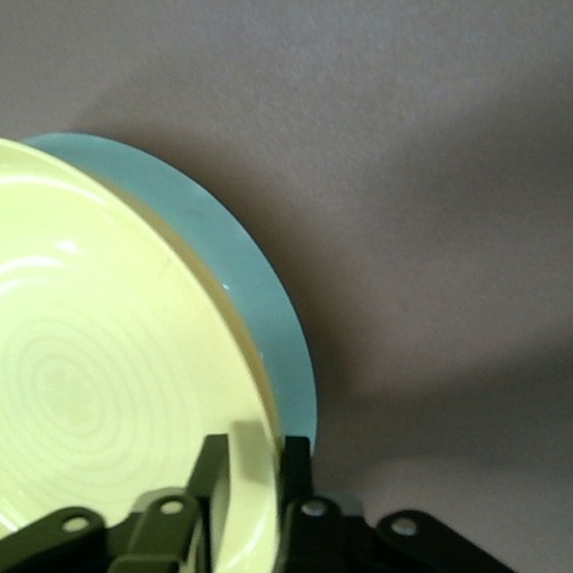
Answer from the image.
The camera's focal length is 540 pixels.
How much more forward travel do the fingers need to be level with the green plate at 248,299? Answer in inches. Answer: ~0.5 in.
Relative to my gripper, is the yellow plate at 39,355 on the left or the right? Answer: Left.
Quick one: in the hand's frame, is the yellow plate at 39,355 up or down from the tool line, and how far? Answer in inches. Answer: 1.0 in up.
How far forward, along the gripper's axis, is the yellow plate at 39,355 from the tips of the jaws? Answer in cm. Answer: ~4.0 cm.
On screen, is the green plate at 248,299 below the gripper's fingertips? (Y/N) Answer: N.
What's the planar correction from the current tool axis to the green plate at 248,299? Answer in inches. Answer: 0.1 in left, 2.0 in up.
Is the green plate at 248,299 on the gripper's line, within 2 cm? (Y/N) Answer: N.
